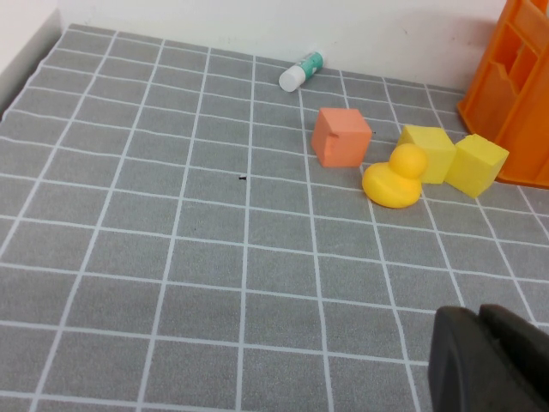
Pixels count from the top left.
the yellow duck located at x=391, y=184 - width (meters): 0.04
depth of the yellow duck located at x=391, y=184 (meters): 0.42
